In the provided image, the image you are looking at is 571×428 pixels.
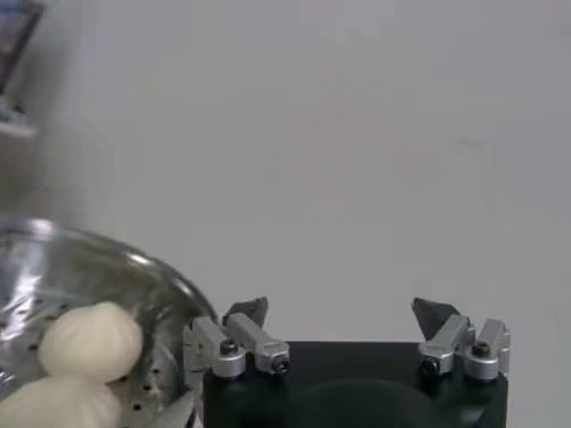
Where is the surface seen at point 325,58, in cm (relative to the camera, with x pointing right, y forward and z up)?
(5.8, 55.6, 22.4)

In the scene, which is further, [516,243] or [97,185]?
[97,185]

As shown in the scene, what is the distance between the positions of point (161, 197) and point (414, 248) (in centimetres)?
53.2

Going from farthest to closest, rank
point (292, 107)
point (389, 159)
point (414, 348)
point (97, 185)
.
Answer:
point (97, 185)
point (292, 107)
point (389, 159)
point (414, 348)

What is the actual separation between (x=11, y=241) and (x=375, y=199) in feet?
1.236

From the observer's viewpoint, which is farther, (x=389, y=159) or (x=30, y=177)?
(x=30, y=177)

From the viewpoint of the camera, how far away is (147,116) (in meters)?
0.857

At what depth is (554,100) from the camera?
1.166ft

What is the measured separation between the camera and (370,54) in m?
0.507

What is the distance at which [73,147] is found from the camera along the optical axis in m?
1.080

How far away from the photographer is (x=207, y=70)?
737mm

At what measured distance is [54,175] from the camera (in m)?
1.135

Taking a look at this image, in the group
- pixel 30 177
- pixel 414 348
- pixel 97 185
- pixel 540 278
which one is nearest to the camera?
pixel 414 348

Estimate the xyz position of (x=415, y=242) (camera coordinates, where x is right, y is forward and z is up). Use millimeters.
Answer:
(147, 423, -32)

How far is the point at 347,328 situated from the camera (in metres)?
0.466

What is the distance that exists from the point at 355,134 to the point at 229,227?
259mm

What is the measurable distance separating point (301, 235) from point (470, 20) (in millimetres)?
334

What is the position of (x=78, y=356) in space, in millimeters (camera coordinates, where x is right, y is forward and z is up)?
(-156, 305, -108)

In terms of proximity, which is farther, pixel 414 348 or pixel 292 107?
pixel 292 107

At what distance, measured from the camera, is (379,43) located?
0.501 metres

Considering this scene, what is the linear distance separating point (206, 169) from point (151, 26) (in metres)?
0.429

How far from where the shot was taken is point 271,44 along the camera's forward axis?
0.634 meters

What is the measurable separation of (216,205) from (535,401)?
0.516 meters
